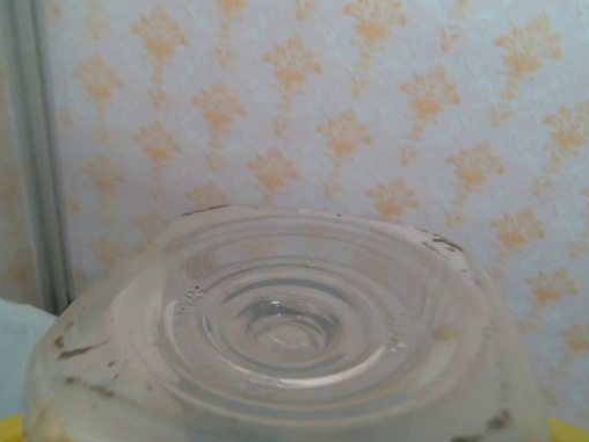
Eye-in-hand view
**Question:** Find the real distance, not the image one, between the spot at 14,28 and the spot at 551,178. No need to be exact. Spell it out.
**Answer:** fifty-eight centimetres

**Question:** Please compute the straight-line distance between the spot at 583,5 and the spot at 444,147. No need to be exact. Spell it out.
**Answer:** sixteen centimetres

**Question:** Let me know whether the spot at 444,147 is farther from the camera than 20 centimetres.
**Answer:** yep

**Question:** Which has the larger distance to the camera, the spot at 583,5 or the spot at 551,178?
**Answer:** the spot at 551,178

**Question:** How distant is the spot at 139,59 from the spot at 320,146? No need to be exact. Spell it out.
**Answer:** twenty-two centimetres

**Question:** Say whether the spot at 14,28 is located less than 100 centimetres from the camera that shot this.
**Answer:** yep

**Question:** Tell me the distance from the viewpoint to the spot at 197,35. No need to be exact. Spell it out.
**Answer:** forty-seven centimetres

